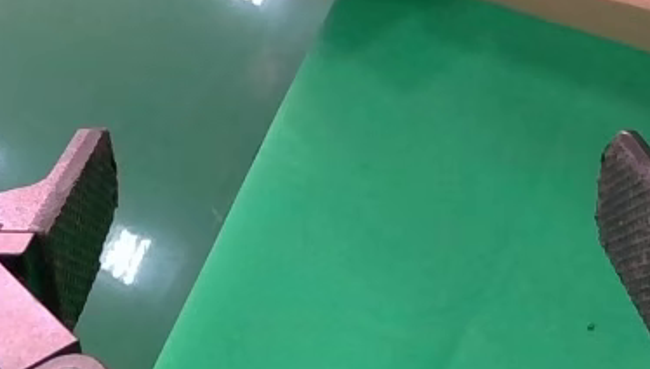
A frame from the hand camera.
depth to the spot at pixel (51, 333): 95 millimeters.
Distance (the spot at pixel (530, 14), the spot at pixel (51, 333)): 305 millimeters.
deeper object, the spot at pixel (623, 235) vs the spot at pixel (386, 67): The spot at pixel (386, 67).
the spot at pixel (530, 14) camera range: 353 millimeters.
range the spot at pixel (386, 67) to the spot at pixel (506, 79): 66 millimeters.
